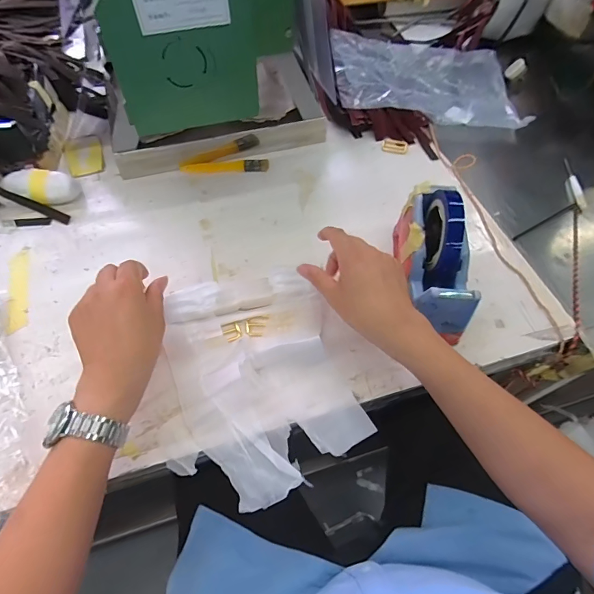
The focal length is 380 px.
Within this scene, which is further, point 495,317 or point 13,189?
point 13,189

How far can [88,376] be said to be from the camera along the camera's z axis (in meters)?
0.361

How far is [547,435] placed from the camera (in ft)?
1.183

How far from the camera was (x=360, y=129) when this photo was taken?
0.723m

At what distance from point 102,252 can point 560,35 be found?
105.6cm

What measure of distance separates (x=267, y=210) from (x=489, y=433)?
44.2 centimetres

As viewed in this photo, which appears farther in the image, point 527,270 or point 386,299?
point 527,270

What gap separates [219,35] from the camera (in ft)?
1.333

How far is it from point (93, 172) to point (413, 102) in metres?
0.618

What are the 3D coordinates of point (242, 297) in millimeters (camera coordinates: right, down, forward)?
(-71, 0, 497)

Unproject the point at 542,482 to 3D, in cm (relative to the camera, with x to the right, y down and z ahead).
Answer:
(21.8, 16.5, 34.0)

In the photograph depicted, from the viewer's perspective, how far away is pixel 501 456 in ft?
1.190

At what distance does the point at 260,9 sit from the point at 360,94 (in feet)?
0.820

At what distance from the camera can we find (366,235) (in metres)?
0.583

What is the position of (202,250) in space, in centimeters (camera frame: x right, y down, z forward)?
(-14.2, -7.0, 57.5)

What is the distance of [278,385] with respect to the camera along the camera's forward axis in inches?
17.65

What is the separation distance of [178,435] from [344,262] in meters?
0.265

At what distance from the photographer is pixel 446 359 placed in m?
0.386

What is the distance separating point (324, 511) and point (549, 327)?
0.827 m

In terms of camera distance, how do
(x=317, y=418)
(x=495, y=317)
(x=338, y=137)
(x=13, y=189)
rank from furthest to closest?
(x=338, y=137) → (x=13, y=189) → (x=495, y=317) → (x=317, y=418)

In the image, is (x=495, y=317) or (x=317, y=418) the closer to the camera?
(x=317, y=418)

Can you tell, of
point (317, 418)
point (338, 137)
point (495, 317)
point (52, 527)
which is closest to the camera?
point (52, 527)

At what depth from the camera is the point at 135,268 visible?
0.420 m
